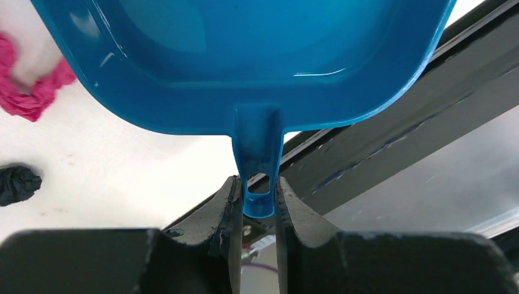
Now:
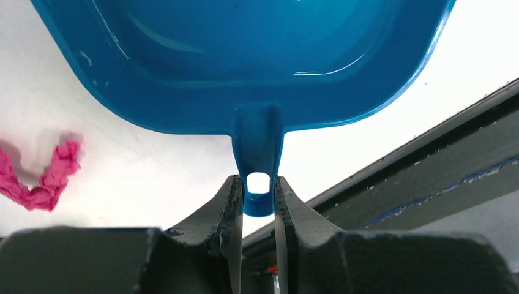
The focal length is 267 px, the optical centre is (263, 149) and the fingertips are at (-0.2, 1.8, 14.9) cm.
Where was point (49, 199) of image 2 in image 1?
[34, 108]
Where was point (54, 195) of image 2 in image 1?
[41, 107]
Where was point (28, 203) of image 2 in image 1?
[11, 107]
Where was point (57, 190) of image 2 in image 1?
[45, 104]
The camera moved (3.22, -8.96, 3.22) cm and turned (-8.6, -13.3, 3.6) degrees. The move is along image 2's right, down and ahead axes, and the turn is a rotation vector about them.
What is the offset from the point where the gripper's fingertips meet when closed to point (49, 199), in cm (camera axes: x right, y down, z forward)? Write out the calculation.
In image 1: (34, 108)
Lens distortion: small
With the camera's turn undone = (34, 108) rotated by (8.6, 13.3, -3.6) degrees = (118, 86)
Shift in y = 86 - 199 = -113 px
Pixels from centre = 86 - 149 = -63 px
Depth = (focal length · move down - pixels from centre · move ahead) / shift = (267 · (-8.96) - (-63) · 3.22) / (-113) = (-2392.32 - (-202.86)) / (-113) = -2189.46 / (-113) = 19.4 cm
Right of the camera ≈ -15.8 cm
Down from the camera ≈ 3.7 cm
From the fingertips = (right, down, depth) - fingertips = (-15.8, 3.7, 19.4) - (-0.2, 1.8, 14.9) = (-15.6, 1.9, 4.5) cm
Between the fingers? no
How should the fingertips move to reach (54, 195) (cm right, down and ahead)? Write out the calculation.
In image 1: (41, 107)
Lens distortion: small
With the camera's turn undone = (41, 107) rotated by (8.6, 13.3, -3.6) degrees = (123, 85)
Shift in y = 85 - 195 = -110 px
Pixels from centre = 85 - 149 = -64 px
Depth = (focal length · move down - pixels from centre · move ahead) / shift = (267 · (-8.96) - (-64) · 3.22) / (-110) = (-2392.32 - (-206.08)) / (-110) = -2186.24 / (-110) = 19.9 cm
Right of the camera ≈ -15.8 cm
Down from the camera ≈ 3.4 cm
From the fingertips = (right, down, depth) - fingertips = (-15.8, 3.4, 19.9) - (-0.2, 1.8, 14.9) = (-15.6, 1.6, 5.0) cm
Between the fingers? no
